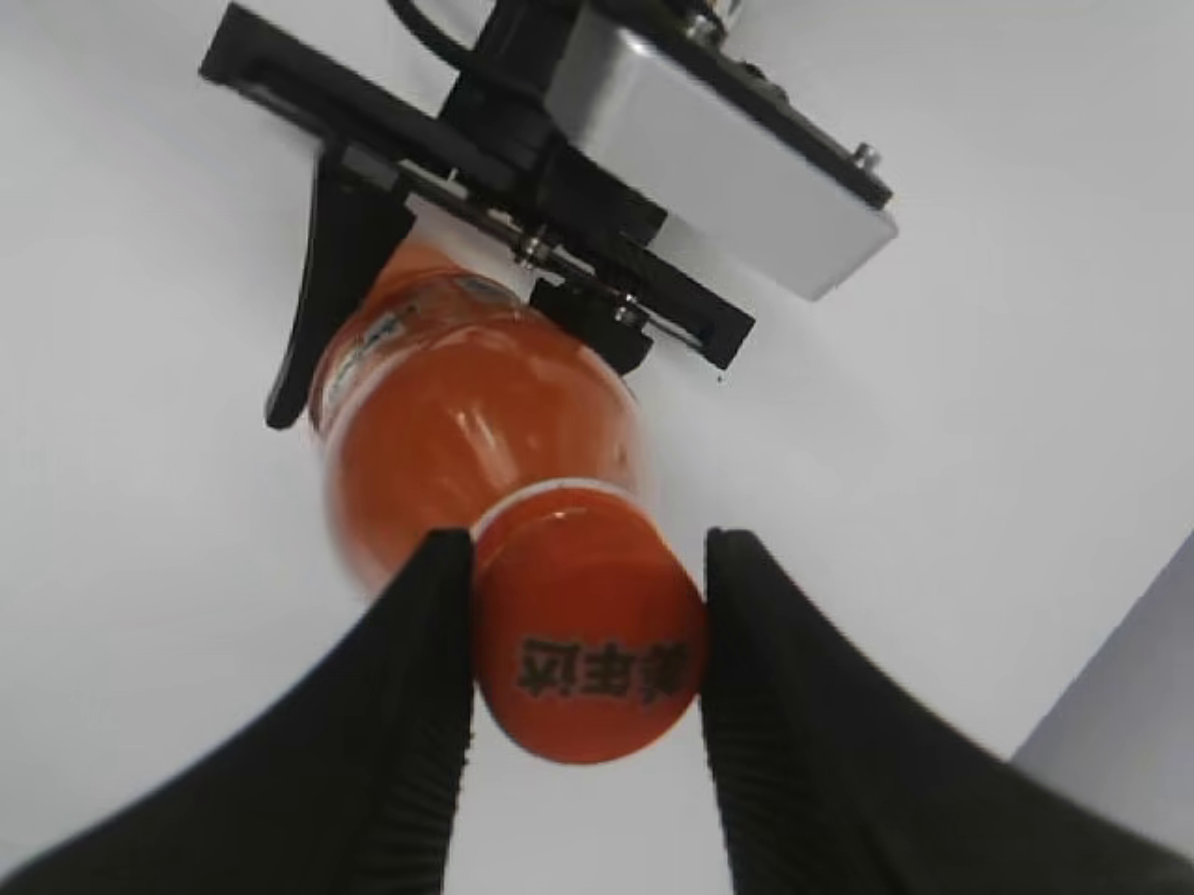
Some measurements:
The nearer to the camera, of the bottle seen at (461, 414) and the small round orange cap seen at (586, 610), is the small round orange cap.
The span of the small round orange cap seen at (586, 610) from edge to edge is 28 millimeters.
